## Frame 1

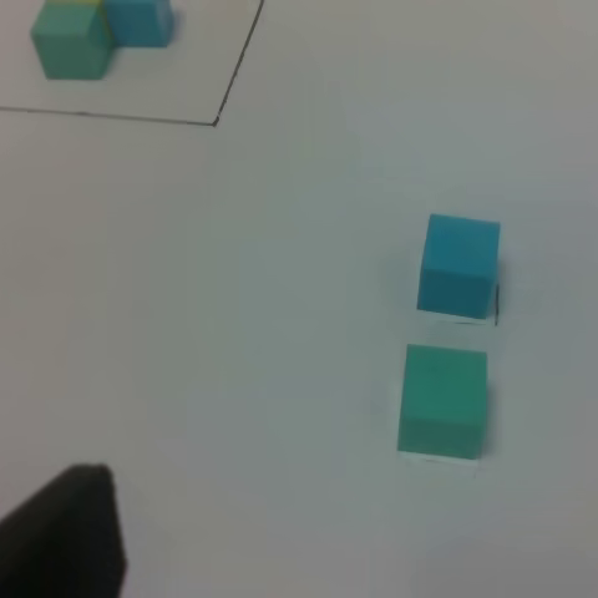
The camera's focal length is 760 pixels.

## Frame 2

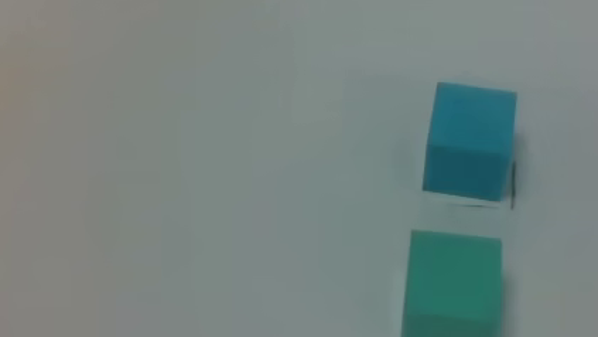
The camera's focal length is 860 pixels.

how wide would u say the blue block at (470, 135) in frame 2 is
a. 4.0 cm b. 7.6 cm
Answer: a
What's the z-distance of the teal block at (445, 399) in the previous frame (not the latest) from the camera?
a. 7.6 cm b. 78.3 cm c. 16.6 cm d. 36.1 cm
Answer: d
